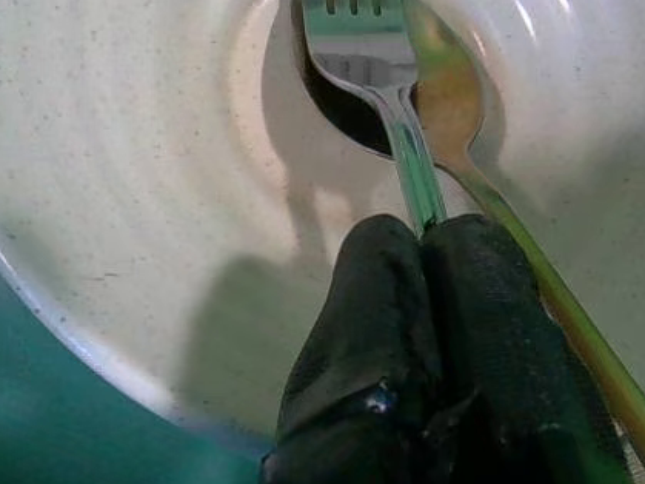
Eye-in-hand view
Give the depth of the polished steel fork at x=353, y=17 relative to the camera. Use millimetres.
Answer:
Roughly 148 mm.
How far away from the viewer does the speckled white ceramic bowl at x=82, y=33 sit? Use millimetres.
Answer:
Roughly 120 mm.
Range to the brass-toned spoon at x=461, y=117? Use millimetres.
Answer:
Roughly 150 mm.
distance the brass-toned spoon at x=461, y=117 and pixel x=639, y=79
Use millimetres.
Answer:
Roughly 47 mm.
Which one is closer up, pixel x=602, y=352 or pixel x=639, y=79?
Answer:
Pixel x=602, y=352.
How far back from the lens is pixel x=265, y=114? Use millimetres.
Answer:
Roughly 146 mm.
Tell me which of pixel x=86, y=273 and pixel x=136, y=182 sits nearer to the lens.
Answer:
Pixel x=86, y=273.
